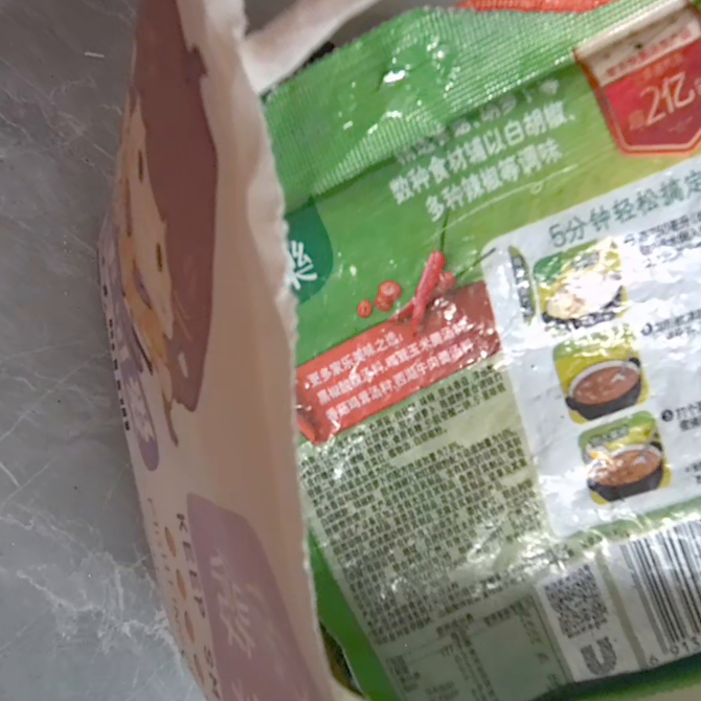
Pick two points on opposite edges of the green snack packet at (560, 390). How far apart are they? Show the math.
Physical size ~ 14.0 cm
Endpoints: (455, 8), (643, 690)
Size in the image = sqrt((643 - 455)**2 + (690 - 8)**2) = 707 px
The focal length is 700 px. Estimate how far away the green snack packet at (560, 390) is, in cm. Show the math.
Depth = focal length * physical size / size in the image = 700 * 14.0 / 707 = 13.9 cm
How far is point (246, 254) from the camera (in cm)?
8.1
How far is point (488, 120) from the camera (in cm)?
13.5
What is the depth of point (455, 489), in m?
0.150
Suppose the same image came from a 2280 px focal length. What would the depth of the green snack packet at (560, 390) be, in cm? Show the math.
Depth = focal length * physical size / size in the image = 2280 * 14.0 / 707 = 45.1 cm
